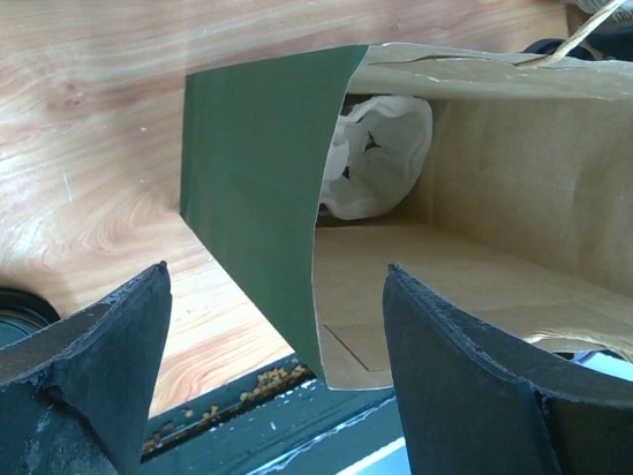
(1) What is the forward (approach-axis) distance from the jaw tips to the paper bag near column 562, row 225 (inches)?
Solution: 4.3 in.
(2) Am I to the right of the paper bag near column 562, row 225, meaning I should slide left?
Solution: No.
